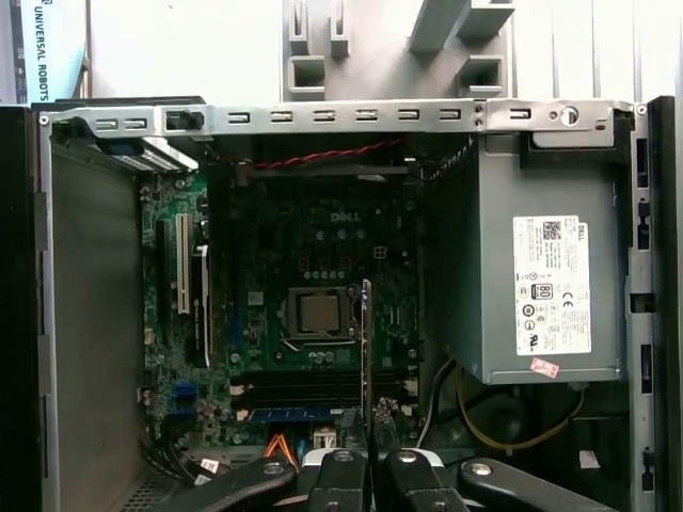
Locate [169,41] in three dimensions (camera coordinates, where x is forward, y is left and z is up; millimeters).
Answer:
(387, 158, 204)

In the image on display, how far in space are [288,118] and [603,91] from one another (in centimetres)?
33.7

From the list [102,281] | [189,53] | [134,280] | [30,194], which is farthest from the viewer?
[189,53]

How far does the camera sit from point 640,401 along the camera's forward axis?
227mm

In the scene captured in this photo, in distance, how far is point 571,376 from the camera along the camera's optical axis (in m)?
0.23

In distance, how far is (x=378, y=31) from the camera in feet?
1.26

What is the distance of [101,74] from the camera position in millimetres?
386

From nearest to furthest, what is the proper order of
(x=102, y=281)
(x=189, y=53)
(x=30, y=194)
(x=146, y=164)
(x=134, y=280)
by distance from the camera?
(x=30, y=194), (x=102, y=281), (x=146, y=164), (x=134, y=280), (x=189, y=53)

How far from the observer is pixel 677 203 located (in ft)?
0.72

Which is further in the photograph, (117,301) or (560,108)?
(117,301)

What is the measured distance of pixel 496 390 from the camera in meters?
0.39

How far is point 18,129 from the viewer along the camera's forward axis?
0.706ft

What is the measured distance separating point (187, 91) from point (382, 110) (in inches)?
9.71

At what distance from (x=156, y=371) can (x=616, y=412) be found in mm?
344

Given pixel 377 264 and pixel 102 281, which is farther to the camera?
pixel 377 264

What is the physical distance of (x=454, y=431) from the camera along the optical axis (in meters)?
0.39

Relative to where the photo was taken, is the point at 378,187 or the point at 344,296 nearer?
the point at 378,187

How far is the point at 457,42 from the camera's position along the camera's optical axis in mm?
386

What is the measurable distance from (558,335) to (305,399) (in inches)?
8.54

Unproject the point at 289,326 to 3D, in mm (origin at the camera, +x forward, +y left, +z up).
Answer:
(369, 44, -57)

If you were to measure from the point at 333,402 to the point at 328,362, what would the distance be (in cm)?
3.5

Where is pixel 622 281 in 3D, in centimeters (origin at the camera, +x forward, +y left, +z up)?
(23.3, -15.7, -1.1)

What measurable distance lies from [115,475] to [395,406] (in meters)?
0.23
